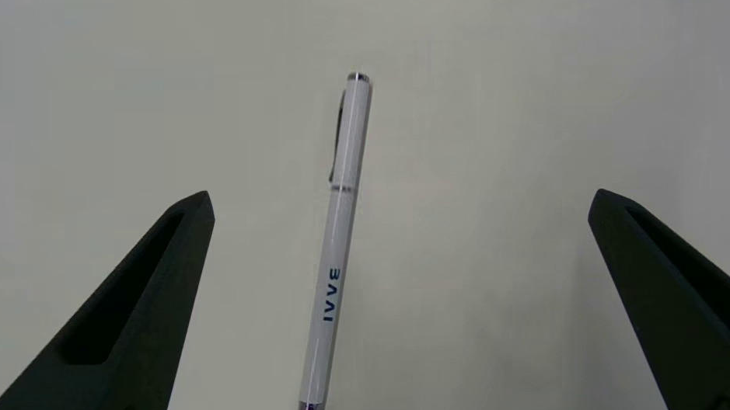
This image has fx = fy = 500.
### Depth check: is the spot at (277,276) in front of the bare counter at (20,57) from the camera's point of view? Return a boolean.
true

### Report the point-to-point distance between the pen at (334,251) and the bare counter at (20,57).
19.0 cm

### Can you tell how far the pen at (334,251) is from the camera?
19.7 cm

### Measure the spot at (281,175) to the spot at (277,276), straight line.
4.3 cm

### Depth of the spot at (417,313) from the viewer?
19.2 cm

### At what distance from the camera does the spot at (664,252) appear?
9.8 cm

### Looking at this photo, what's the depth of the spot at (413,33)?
21.1 cm

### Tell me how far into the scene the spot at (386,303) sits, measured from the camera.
19.5 cm

